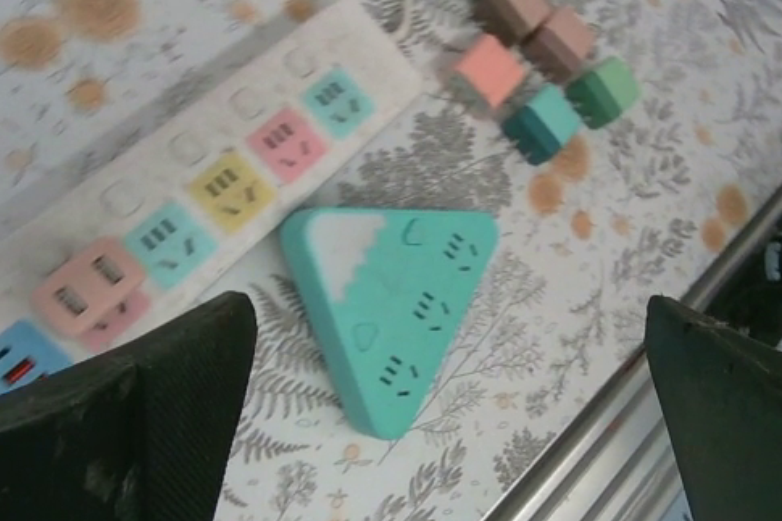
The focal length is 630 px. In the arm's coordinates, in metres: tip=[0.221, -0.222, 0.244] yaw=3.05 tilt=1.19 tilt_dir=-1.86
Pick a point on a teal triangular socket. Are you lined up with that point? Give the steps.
Teal triangular socket: pixel (392, 307)
Going straight down, the gripper lands at: (263, 361)
Offset right in the picture ≈ 0.062 m
Offset up in the picture ≈ 0.030 m
Picture right, in the arm's axes = (cos(yaw), sin(yaw)) = (cos(3.05), sin(3.05)) = (-0.996, 0.091)
Picture up, in the arm's axes = (-sin(yaw), cos(yaw)) = (-0.091, -0.996)
Move = offset right * picture right + offset up * picture up = 0.062 * (-0.996, 0.091) + 0.030 * (-0.091, -0.996) = (-0.064, -0.024) m
New position = tip + move = (0.221, -0.222) + (-0.064, -0.024) = (0.157, -0.246) m
Distance to move = sqrt((-0.064)^2 + (-0.024)^2) = 0.068 m
Lined up (within 0.02 m)? 0.068 >= 0.02, so no
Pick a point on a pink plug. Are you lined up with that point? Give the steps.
Pink plug: pixel (89, 292)
Going straight down, the gripper lands at: (263, 361)
Offset right in the picture ≈ -0.086 m
Offset up in the picture ≈ 0.020 m
Picture right, in the arm's axes = (cos(yaw), sin(yaw)) = (cos(3.05), sin(3.05)) = (-0.996, 0.091)
Picture up, in the arm's axes = (-sin(yaw), cos(yaw)) = (-0.091, -0.996)
Move = offset right * picture right + offset up * picture up = -0.086 * (-0.996, 0.091) + 0.020 * (-0.091, -0.996) = (0.084, -0.028) m
New position = tip + move = (0.221, -0.222) + (0.084, -0.028) = (0.305, -0.250) m
Distance to move = sqrt(0.084^2 + (-0.028)^2) = 0.089 m
Lined up (within 0.02 m)? 0.089 >= 0.02, so no
